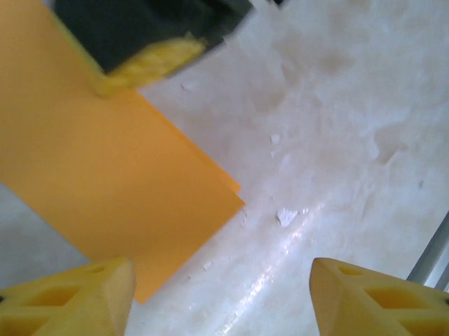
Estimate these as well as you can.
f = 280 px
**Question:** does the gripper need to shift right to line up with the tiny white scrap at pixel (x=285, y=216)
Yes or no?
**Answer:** yes

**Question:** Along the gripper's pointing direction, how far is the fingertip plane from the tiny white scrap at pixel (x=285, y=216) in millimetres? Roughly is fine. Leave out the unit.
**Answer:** 92

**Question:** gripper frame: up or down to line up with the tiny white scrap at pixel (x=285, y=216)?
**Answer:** down

